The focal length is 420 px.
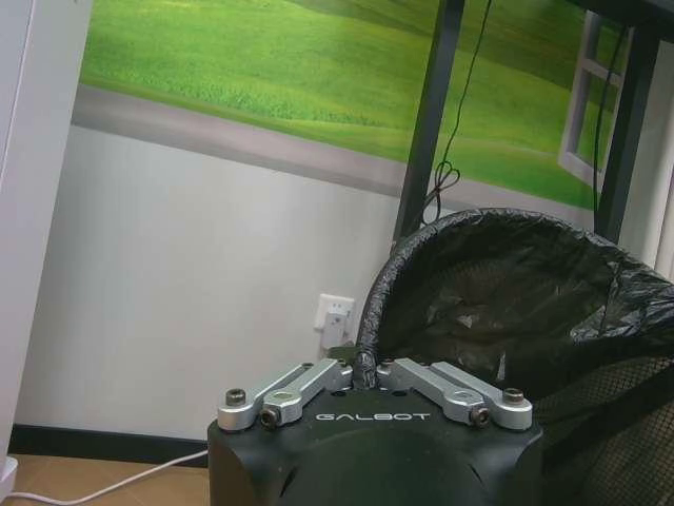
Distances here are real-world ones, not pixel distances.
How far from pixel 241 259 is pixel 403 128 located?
1.616ft

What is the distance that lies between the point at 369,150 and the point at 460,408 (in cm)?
90.0

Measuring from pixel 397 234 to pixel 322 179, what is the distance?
228 mm

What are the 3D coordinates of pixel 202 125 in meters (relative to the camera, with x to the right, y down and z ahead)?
(-0.294, -0.287, 0.896)

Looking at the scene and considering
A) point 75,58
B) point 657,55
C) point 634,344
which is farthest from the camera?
point 657,55

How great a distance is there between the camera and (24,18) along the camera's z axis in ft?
1.504

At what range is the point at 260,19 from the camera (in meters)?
0.906

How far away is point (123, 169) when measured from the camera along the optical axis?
34.19 inches

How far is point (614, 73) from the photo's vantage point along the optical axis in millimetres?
1100

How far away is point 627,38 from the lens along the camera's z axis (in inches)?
43.18

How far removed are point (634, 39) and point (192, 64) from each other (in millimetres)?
1047

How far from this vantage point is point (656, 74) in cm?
106.2

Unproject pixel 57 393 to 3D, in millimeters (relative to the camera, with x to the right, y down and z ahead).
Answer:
(-596, 287, 870)

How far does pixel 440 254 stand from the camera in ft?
0.804

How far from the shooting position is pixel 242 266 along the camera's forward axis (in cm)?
93.3

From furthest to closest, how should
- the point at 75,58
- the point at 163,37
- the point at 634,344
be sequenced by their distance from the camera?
the point at 163,37
the point at 75,58
the point at 634,344

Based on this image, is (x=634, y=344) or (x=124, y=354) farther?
(x=124, y=354)

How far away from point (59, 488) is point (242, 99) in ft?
2.809

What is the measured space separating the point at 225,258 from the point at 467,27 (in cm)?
80.3

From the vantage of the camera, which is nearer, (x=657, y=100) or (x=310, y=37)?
(x=310, y=37)

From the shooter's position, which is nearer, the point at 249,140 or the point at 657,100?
the point at 249,140

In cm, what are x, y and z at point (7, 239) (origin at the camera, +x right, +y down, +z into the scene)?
(-41.2, -2.3, 51.2)

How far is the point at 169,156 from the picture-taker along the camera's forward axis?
0.885 meters
